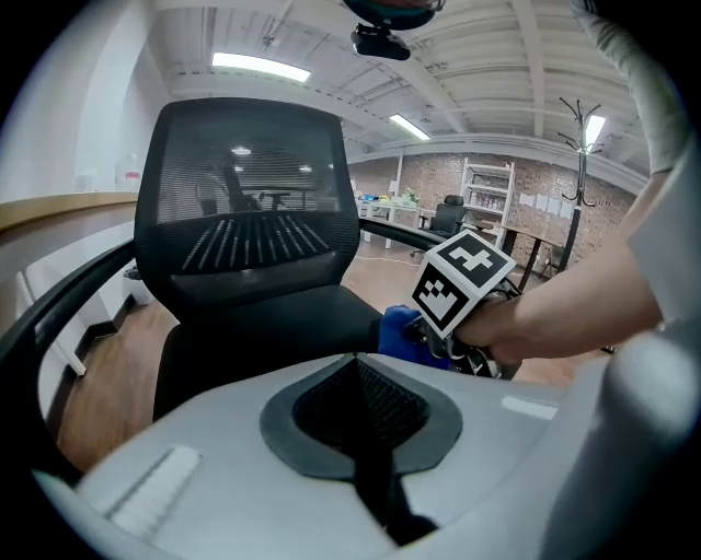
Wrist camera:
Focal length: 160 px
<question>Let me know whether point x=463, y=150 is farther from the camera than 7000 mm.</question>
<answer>No.</answer>
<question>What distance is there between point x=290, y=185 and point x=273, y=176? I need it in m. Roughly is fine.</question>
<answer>0.04</answer>
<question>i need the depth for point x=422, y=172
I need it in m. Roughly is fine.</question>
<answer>4.04</answer>
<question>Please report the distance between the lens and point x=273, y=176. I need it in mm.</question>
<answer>317</answer>
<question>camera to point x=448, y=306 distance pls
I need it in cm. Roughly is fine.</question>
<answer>14</answer>
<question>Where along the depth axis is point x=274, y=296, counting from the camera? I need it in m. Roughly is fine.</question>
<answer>0.41</answer>
